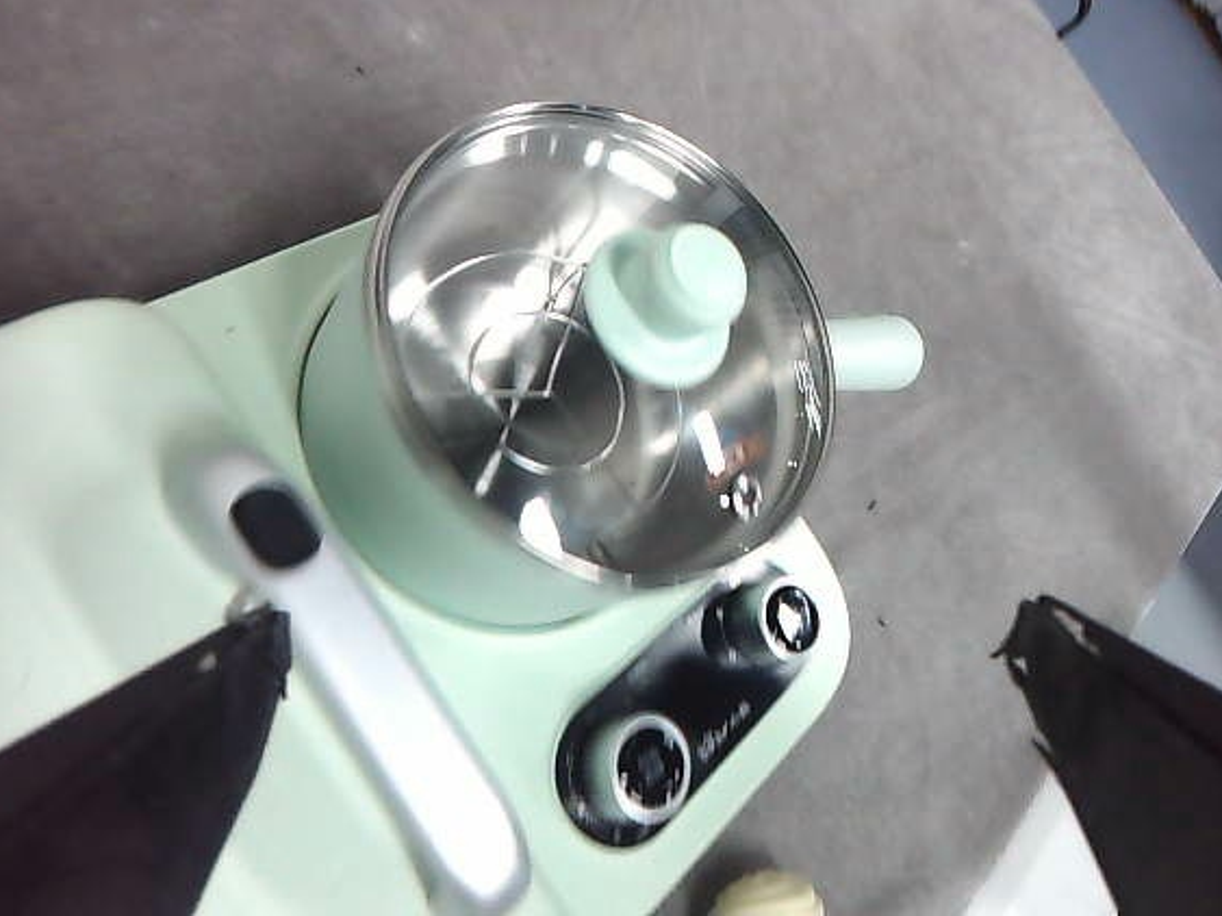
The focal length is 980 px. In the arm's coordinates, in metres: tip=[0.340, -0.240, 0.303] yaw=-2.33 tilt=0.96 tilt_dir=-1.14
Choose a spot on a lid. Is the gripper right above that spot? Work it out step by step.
Lid: pixel (495, 352)
Going straight down, the gripper lands at: (367, 787)
Error right in the picture ≈ 0.023 m
Error up in the picture ≈ 0.135 m
Picture right, in the arm's axes = (cos(yaw), sin(yaw)) = (cos(-2.33), sin(-2.33)) = (-0.688, -0.725)
Picture up, in the arm's axes = (-sin(yaw), cos(yaw)) = (0.725, -0.688)
Move = error right × picture right + error up × picture up = 0.023 × (-0.688, -0.725) + 0.135 × (0.725, -0.688) = (0.082, -0.110) m
Target = tip + move = (0.340, -0.240) + (0.082, -0.110) = (0.422, -0.350) m
Length of the move = √(0.082² + (-0.110)²) = 0.137 m
Lined up (within 0.02 m)? 0.137 ≥ 0.02, so no
